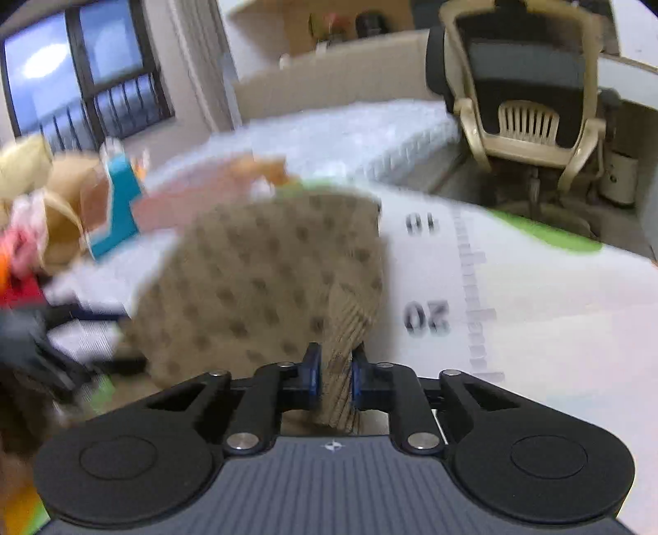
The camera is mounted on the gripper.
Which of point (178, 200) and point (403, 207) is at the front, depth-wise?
Point (403, 207) is the nearer one.
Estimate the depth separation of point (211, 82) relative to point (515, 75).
Point (211, 82) sits 1447 millimeters further back.
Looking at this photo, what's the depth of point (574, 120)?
I'd estimate 573 millimeters.
